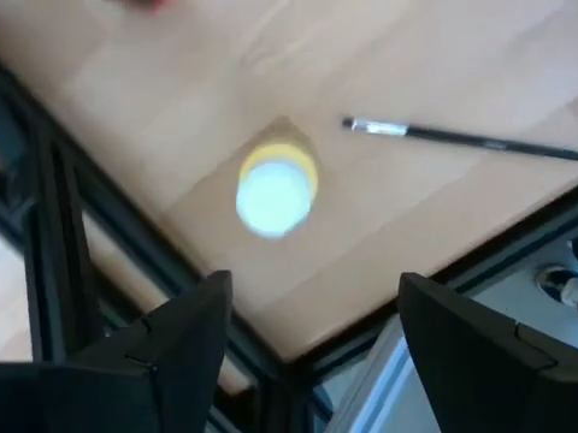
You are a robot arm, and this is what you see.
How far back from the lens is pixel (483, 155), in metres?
0.231 metres
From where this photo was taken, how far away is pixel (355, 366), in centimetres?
27.2 centimetres
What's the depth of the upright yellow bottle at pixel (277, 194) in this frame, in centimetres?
13.9 centimetres
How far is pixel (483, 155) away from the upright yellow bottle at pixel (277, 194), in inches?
6.0 inches
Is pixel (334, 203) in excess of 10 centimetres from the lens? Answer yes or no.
yes
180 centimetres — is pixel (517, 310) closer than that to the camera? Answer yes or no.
yes
